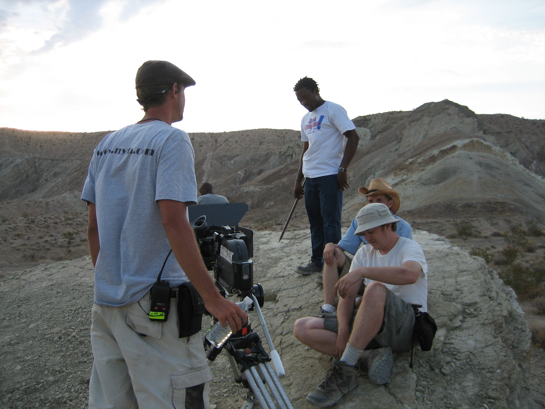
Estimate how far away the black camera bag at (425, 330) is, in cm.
245.7
